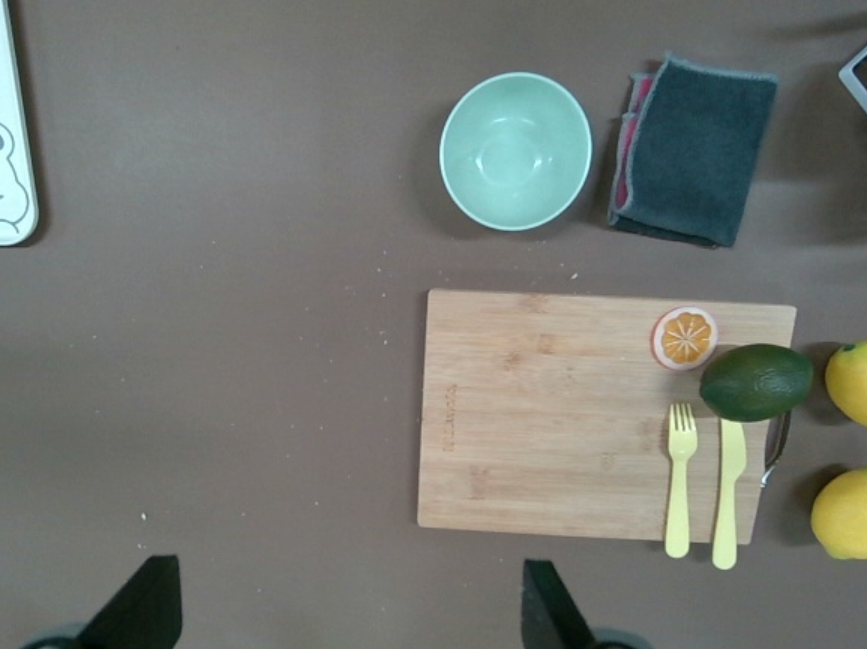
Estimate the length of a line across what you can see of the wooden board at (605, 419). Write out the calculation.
Actual span ≈ 23.7 cm
Edge pixels: (600, 537), (611, 297)
Apparent span = √((611 - 600)² + (537 - 297)²) = 240 px
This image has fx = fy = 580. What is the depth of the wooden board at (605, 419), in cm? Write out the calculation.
Depth = focal length · actual span / apparent span = 580 · 23.7 / 240 = 57.3 cm
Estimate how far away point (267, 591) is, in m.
0.63
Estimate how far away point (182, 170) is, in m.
0.53
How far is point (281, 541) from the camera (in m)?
0.61
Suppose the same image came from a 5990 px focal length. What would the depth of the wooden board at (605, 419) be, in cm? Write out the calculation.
Depth = focal length · actual span / apparent span = 5990 · 23.7 / 240 = 591.5 cm
